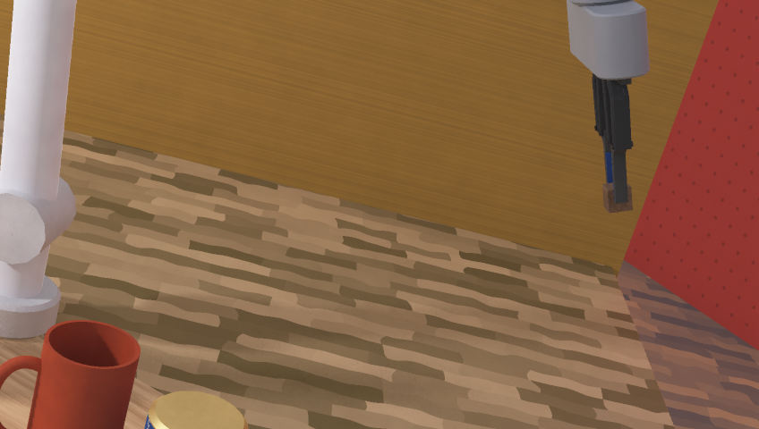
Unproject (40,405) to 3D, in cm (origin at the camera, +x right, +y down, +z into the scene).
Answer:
(-25.7, 14.5, 100.6)

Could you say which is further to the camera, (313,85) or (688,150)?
(688,150)

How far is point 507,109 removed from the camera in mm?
1704

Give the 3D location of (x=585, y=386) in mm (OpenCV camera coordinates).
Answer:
(222, 186, 1432)

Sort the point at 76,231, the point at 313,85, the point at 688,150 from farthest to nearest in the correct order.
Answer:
the point at 688,150 → the point at 313,85 → the point at 76,231

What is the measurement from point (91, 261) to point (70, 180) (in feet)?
0.690

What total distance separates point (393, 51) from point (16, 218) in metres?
0.646

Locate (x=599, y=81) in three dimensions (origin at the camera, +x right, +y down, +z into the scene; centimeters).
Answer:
(18.0, -10.9, 108.8)

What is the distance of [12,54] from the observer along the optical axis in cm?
113.5

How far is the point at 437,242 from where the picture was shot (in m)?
1.699

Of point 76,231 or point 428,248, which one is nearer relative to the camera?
point 76,231

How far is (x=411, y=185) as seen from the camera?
5.719 ft

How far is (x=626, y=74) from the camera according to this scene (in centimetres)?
100.8

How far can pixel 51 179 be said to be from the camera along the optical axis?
1.178 metres

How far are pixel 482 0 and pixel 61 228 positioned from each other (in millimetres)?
670

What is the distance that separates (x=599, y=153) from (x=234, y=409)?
0.865 meters

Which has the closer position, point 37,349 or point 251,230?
point 37,349

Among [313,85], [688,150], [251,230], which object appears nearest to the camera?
[251,230]

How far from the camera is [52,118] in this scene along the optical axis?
3.785 ft

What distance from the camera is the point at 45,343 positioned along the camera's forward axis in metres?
0.999

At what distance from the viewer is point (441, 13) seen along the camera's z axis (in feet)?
5.440

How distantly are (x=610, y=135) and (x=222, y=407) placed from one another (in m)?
0.377

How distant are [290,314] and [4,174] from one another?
361 millimetres
